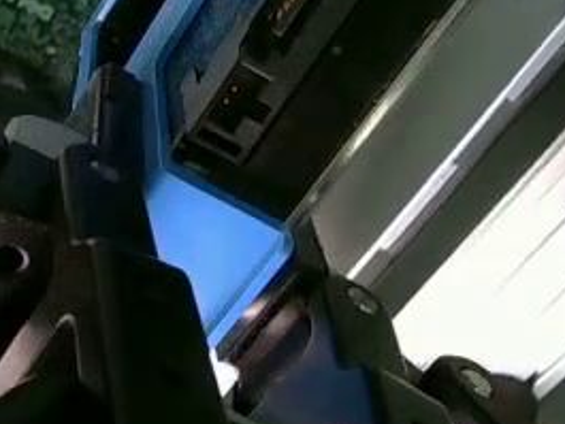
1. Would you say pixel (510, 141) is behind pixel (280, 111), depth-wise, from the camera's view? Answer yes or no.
Yes.
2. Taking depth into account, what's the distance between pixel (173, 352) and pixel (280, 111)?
Roughly 6.1 centimetres.
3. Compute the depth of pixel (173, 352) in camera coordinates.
Roughly 8.6 centimetres.
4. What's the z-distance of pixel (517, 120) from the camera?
Roughly 33.2 centimetres.
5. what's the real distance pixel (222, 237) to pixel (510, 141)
Roughly 22.1 centimetres.
